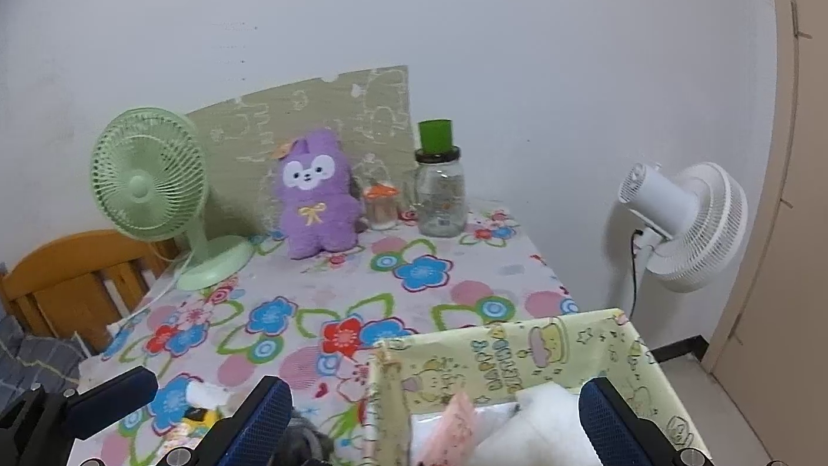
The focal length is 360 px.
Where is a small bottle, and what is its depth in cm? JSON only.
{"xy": [438, 177], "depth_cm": 54.2}
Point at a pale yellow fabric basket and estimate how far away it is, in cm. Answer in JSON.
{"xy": [415, 373], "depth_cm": 26.8}
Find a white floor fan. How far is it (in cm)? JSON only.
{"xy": [694, 214], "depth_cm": 57.1}
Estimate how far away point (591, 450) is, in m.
0.202
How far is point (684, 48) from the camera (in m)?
0.564
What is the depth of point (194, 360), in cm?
38.6
